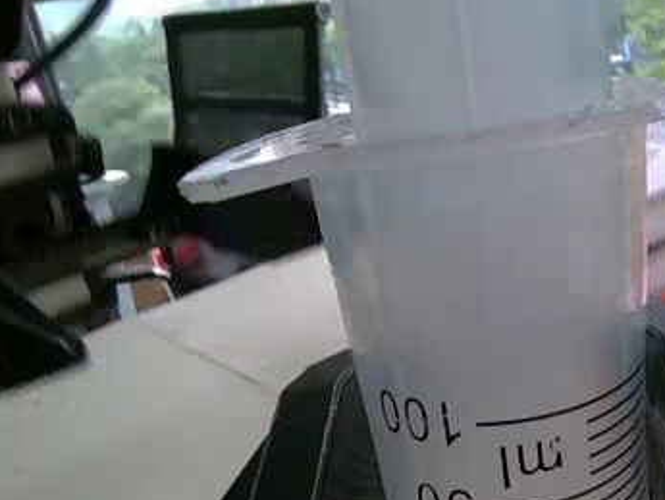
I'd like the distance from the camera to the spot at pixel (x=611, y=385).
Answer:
It's about 0.075m away.
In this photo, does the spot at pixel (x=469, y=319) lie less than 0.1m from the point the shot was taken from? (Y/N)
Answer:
Y
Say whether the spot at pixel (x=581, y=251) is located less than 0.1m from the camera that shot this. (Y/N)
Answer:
Y
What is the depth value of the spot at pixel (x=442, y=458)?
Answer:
Approximately 0.077m.
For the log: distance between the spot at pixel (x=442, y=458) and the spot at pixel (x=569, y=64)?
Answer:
About 0.040m apart.
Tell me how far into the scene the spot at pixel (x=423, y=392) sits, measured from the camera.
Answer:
It's roughly 0.075m from the lens.
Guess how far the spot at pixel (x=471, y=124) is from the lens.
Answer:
Around 0.070m.
